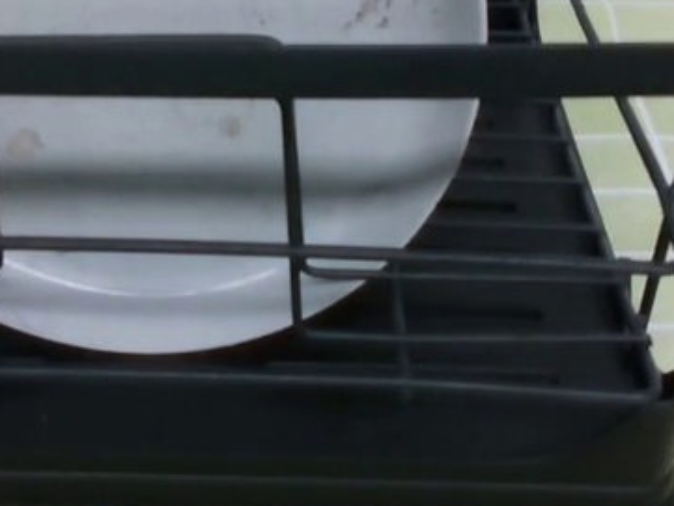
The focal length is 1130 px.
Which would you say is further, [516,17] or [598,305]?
[516,17]

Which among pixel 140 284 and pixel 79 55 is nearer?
pixel 79 55

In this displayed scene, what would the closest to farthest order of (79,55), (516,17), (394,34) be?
(79,55) → (394,34) → (516,17)

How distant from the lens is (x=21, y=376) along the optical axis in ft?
0.971

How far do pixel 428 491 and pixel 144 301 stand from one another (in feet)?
0.308

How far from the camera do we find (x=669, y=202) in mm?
282

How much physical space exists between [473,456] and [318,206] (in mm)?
78

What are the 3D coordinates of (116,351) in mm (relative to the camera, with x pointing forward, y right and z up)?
(308, -61, -27)

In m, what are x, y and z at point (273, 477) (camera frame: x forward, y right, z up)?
(0.282, -0.016, -0.056)

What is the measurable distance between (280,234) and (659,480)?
118 millimetres

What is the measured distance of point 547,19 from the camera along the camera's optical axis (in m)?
0.509

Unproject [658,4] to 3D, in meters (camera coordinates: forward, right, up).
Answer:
(0.538, 0.146, 0.113)

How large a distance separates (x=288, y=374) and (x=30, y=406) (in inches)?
2.69

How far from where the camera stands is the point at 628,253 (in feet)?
1.241

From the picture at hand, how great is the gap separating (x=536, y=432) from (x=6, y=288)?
14.8 cm

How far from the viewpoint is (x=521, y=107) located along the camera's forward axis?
16.69 inches

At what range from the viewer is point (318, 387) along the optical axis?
29.8cm

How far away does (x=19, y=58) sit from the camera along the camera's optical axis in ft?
0.725

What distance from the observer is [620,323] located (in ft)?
1.068

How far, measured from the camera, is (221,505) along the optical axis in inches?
11.17

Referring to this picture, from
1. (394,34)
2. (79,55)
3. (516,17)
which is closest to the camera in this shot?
(79,55)

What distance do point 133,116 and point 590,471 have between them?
148 millimetres

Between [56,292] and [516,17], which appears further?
[516,17]
